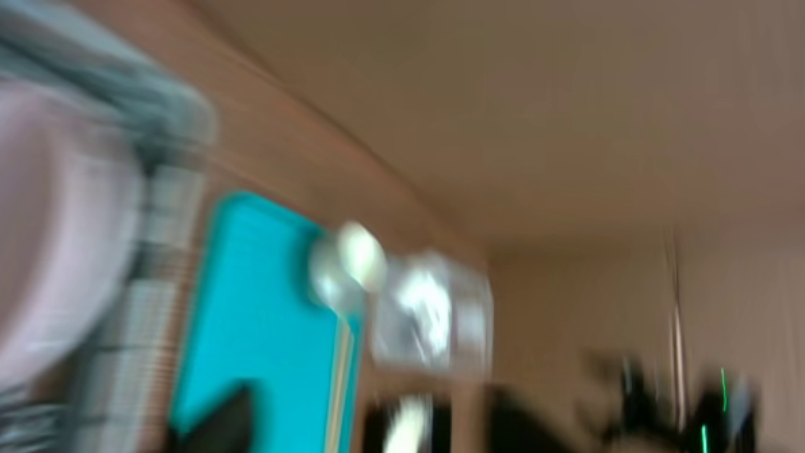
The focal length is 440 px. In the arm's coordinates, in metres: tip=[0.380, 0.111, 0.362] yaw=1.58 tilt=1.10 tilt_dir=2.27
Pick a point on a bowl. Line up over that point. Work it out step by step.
Bowl: pixel (20, 257)
Where the gripper would land: (3, 345)
Error right in the picture ≈ 0.013 m
Error up in the picture ≈ 0.045 m
Picture right, in the arm's axes = (cos(yaw), sin(yaw)) = (cos(1.58), sin(1.58)) = (-0.009, 1.000)
Picture up, in the arm's axes = (-sin(yaw), cos(yaw)) = (-1.000, -0.009)
Move = error right * picture right + error up * picture up = 0.013 * (-0.009, 1.000) + 0.045 * (-1.000, -0.009) = (-0.045, 0.013) m
New position = tip + move = (0.380, 0.111) + (-0.045, 0.013) = (0.335, 0.124) m
Length of the move = sqrt((-0.045)^2 + 0.013^2) = 0.047 m
Lined up already (within 0.02 m)? 0.047 >= 0.02, so no
